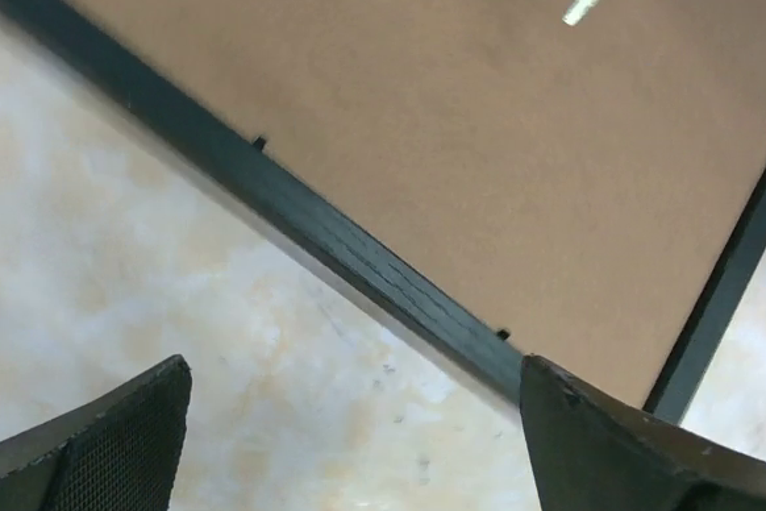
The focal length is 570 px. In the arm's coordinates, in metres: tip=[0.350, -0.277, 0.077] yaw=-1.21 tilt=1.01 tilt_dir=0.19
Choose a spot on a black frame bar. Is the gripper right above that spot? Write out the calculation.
Black frame bar: pixel (173, 116)
Going straight down, the gripper lands at: (312, 369)
Offset right in the image ≈ -0.051 m
Offset up in the image ≈ 0.088 m
Image right, in the arm's axes = (cos(yaw), sin(yaw)) = (cos(-1.21), sin(-1.21)) = (0.353, -0.936)
Image up, in the arm's axes = (-sin(yaw), cos(yaw)) = (0.936, 0.353)
Move = offset right × image right + offset up × image up = -0.051 × (0.353, -0.936) + 0.088 × (0.936, 0.353) = (0.064, 0.079) m
Target = tip + move = (0.350, -0.277) + (0.064, 0.079) = (0.414, -0.198) m
Distance to move = √(0.064² + 0.079²) = 0.102 m
Lined up (within 0.02 m)? 0.102 ≥ 0.02, so no
